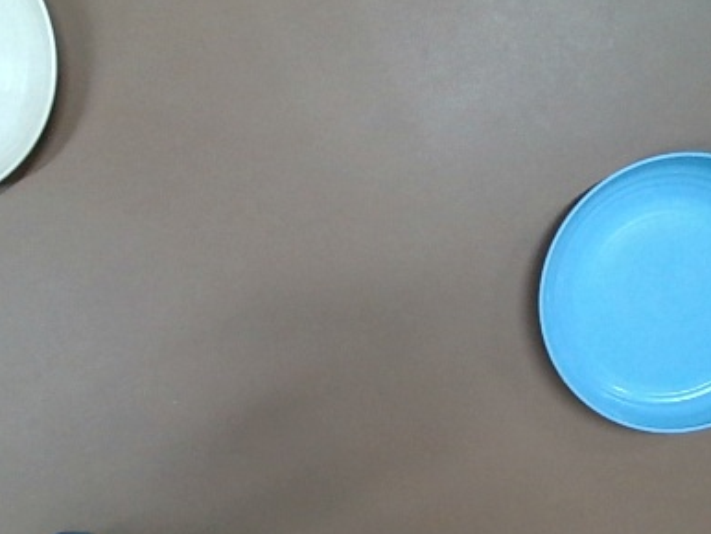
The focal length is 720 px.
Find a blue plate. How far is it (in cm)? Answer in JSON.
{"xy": [680, 288], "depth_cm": 51.4}
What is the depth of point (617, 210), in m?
0.503
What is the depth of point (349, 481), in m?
0.546
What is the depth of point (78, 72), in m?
0.493
